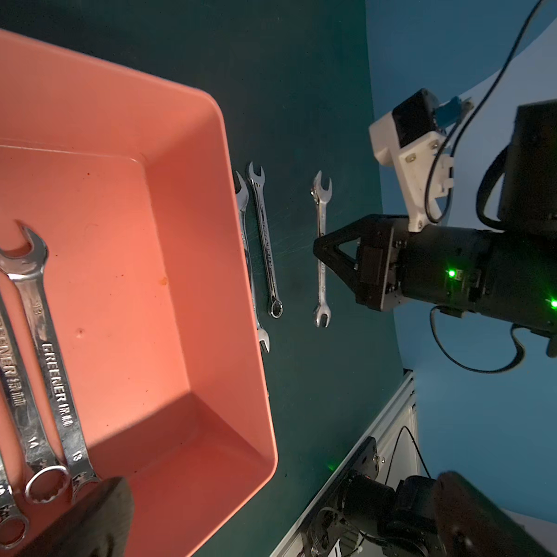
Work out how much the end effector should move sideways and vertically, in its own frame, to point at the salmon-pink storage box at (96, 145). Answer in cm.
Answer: Left: 11.9 centimeters / up: 7.5 centimeters
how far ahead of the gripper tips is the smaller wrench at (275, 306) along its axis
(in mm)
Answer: 232 millimeters
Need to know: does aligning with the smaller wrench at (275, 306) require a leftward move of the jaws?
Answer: Yes
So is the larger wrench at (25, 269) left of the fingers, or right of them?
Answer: Left
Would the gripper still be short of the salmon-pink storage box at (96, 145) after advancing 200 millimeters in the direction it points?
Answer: No
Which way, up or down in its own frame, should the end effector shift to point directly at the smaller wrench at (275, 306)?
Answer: Down
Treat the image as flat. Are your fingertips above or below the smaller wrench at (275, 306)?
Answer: Below
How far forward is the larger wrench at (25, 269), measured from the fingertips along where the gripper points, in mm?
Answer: 100 millimeters
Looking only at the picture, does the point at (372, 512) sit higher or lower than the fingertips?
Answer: Lower
